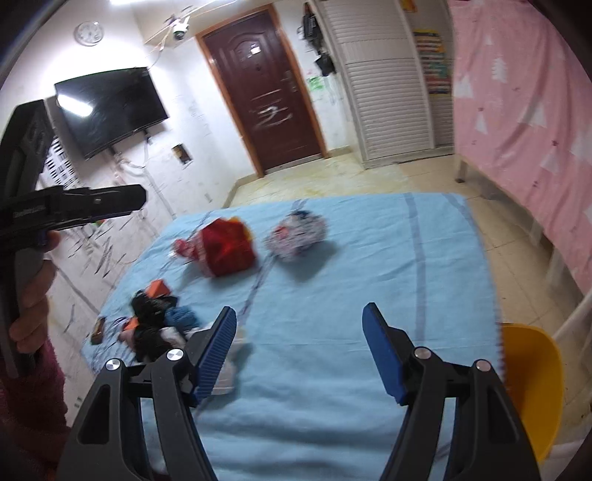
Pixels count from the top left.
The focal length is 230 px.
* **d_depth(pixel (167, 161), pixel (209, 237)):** 1171 millimetres
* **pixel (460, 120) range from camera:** 1102 millimetres
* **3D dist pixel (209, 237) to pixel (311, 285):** 143 millimetres
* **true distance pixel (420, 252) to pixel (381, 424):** 163 millimetres
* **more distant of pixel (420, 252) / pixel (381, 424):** Pixel (420, 252)
